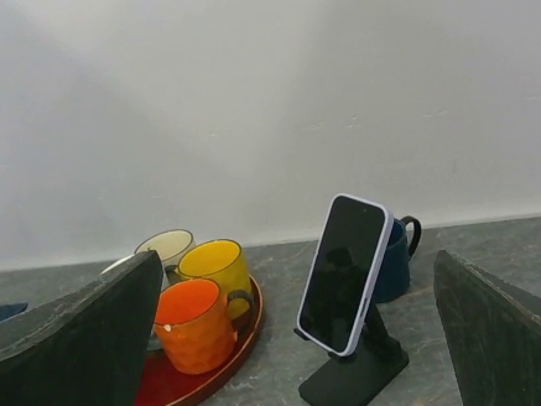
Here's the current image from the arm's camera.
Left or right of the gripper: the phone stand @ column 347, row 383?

Right.

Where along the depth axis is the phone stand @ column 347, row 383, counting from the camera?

52.0 centimetres.

